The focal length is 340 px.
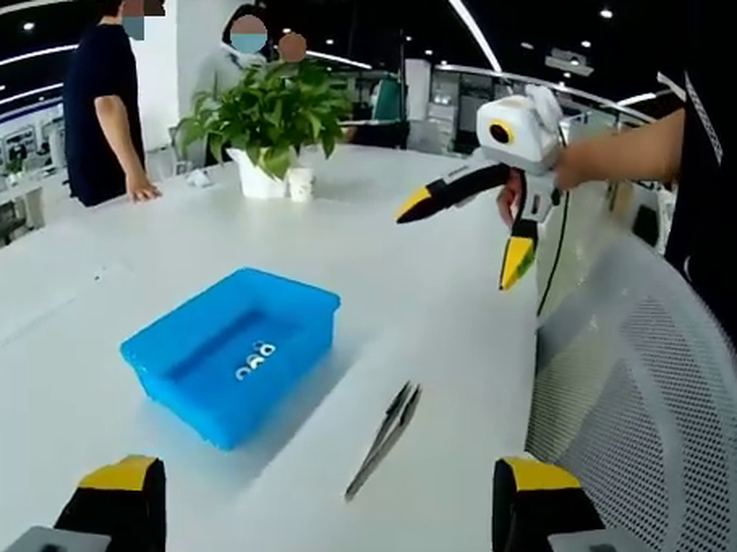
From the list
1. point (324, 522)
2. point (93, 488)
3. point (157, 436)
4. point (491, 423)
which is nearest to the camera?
point (93, 488)

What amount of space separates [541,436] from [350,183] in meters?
0.832

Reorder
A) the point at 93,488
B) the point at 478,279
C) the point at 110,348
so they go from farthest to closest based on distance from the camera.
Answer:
the point at 478,279 → the point at 110,348 → the point at 93,488

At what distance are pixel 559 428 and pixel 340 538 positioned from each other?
0.708 ft

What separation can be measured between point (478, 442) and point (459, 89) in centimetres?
612.1

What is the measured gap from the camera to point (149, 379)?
205mm

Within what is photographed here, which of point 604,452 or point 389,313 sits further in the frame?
point 389,313

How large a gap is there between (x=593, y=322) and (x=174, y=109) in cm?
374.2

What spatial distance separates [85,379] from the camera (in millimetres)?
239

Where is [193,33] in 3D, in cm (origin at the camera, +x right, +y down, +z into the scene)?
(-166.1, -258.8, 253.2)

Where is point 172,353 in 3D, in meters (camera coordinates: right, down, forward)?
(-0.177, 0.068, 0.268)

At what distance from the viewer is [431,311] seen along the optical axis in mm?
396

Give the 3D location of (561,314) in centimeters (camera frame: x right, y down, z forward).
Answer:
(23.6, 4.0, 36.8)

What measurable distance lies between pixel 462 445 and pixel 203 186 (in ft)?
3.166

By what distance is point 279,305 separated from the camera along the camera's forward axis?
1.121 feet

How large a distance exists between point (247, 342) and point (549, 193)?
336mm

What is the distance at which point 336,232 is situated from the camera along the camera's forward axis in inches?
23.69

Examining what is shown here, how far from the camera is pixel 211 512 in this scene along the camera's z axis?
0.536 ft

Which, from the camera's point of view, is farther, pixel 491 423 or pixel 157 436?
pixel 491 423

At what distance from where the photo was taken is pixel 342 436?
23.5cm

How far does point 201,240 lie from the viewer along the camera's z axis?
543mm

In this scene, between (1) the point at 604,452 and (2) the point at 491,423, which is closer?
(1) the point at 604,452

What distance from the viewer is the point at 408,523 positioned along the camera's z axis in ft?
0.575
